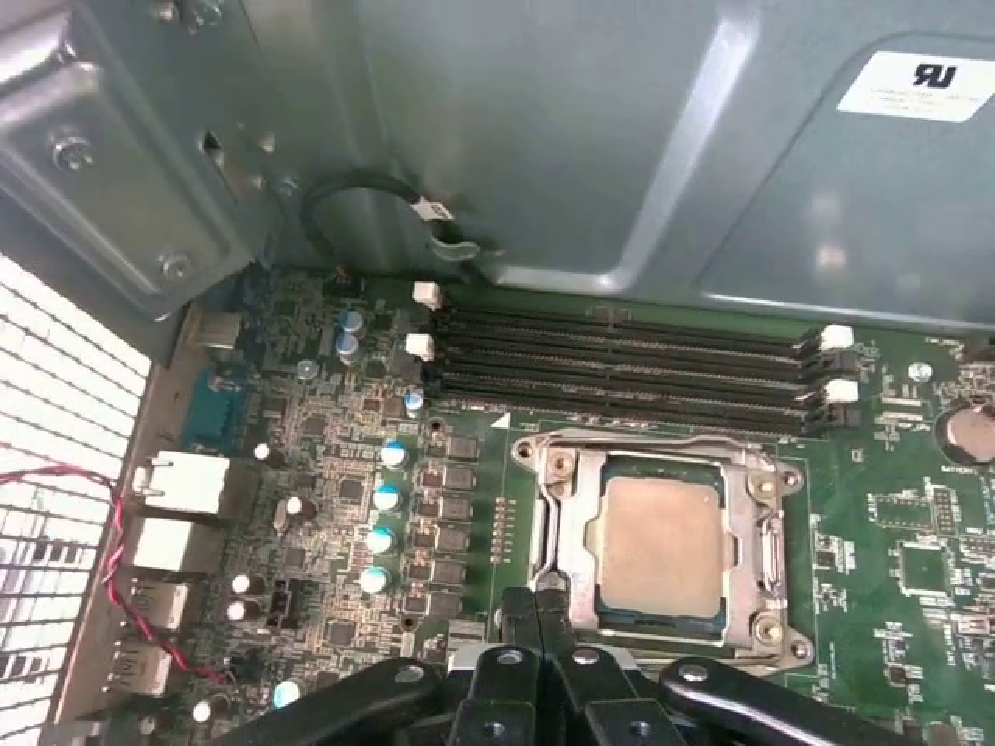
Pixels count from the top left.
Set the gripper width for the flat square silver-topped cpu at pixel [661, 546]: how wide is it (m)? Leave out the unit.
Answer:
0.042
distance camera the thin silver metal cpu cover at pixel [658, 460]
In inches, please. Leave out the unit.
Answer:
8.5
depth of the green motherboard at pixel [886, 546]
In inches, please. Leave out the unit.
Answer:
8.3
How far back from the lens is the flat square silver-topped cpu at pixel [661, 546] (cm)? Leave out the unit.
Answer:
20.0
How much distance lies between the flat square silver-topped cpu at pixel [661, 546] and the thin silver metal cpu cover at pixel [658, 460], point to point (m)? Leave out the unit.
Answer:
0.031
